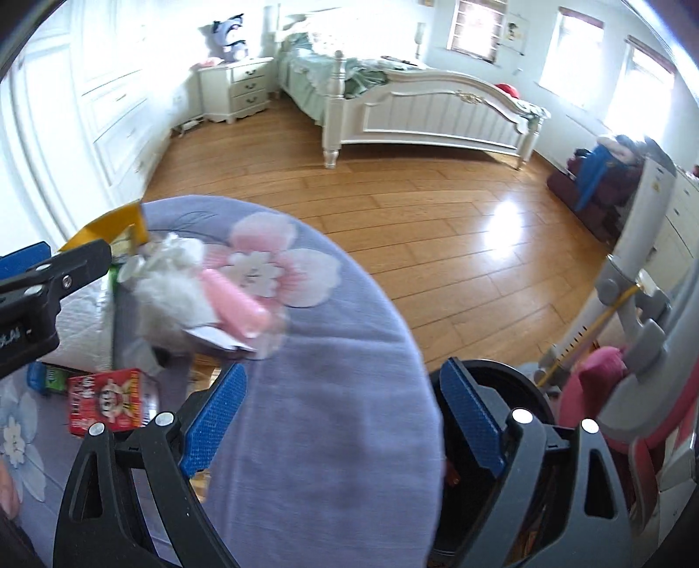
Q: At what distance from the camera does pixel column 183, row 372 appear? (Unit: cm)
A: Roughly 17 centimetres
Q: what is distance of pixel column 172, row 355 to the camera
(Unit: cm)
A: Roughly 18 centimetres
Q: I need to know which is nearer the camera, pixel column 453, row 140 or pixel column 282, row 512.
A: Pixel column 282, row 512
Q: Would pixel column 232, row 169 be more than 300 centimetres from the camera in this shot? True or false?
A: False
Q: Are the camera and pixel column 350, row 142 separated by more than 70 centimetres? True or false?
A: True
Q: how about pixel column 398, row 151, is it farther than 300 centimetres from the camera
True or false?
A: False
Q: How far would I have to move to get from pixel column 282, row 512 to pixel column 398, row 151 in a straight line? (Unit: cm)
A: Roughly 195 centimetres
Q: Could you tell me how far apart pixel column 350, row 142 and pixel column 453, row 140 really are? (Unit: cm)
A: Roughly 77 centimetres
